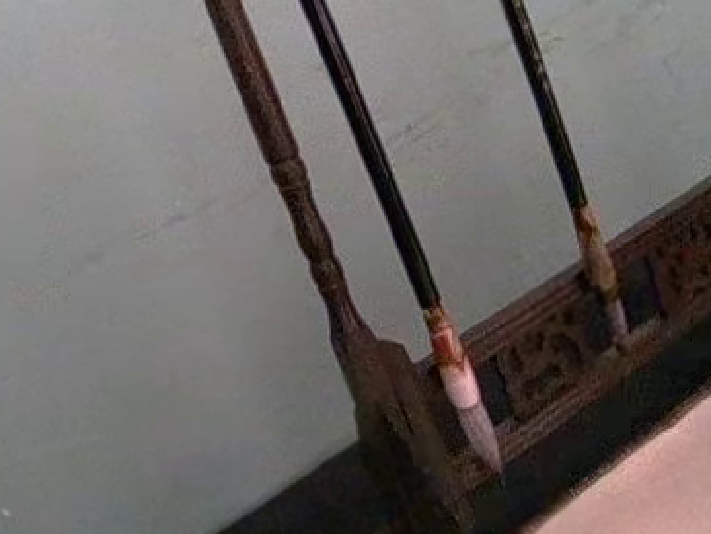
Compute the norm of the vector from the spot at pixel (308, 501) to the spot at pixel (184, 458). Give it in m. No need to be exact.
Around 0.12 meters, point to point.
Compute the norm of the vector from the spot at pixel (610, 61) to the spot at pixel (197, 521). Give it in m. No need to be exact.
Around 0.39 meters, point to point.
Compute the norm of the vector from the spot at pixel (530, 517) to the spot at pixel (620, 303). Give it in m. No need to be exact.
Around 0.10 meters, point to point.
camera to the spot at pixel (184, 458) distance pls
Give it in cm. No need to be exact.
It's about 46 centimeters away.
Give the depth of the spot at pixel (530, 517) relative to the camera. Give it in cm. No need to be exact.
The depth is 34 centimeters.
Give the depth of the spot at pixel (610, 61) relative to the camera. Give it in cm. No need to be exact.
Somewhere near 51 centimeters.
